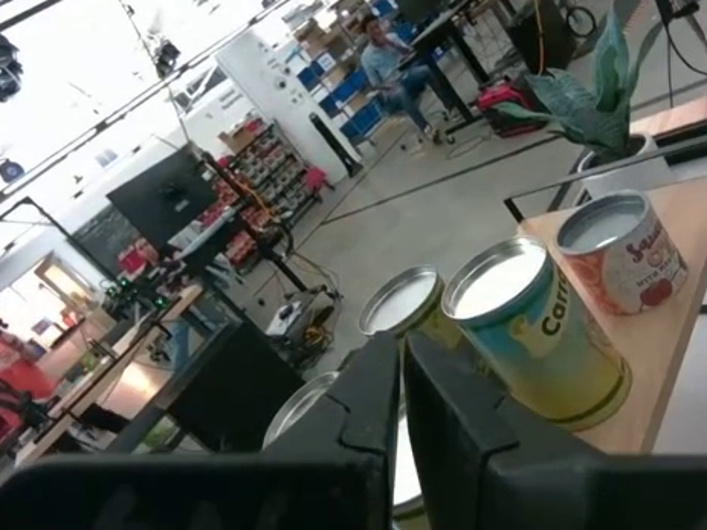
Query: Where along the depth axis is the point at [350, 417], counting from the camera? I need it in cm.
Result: Along the camera's viewing axis, the point at [350, 417] is 6.6 cm out.
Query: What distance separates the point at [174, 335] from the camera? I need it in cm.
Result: The camera is separated from the point at [174, 335] by 296.2 cm.
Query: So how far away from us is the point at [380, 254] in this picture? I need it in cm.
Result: The point at [380, 254] is at a depth of 349.1 cm.
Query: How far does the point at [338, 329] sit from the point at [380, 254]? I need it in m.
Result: The 3D distance between the point at [380, 254] and the point at [338, 329] comes to 0.703 m.
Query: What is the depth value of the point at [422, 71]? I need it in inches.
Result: The point at [422, 71] is at a depth of 174.4 in.
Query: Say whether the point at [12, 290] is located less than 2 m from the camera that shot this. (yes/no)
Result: No
